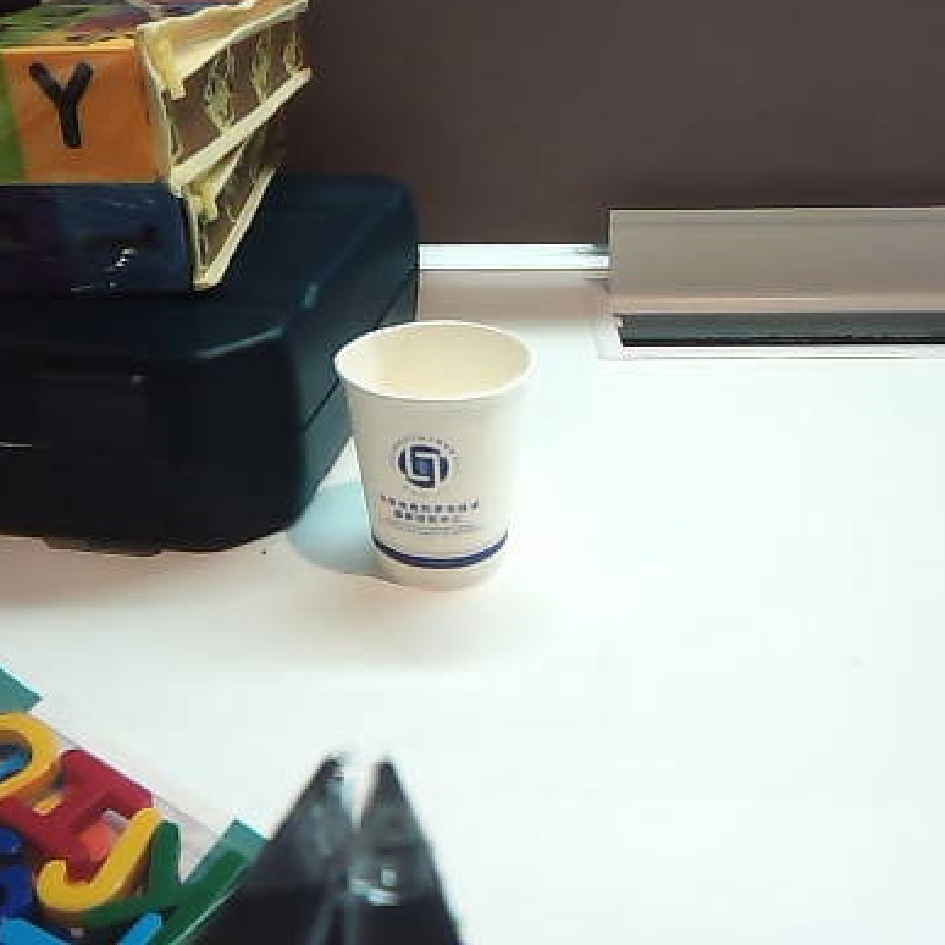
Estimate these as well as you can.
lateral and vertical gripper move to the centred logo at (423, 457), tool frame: Left by 0.7 cm, then down by 14.1 cm.
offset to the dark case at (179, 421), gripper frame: Left by 10.2 cm, then down by 14.6 cm, then forward by 29.4 cm.
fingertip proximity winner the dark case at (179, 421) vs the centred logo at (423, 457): The centred logo.
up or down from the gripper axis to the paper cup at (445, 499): Down.
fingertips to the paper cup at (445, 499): 30.7 cm.
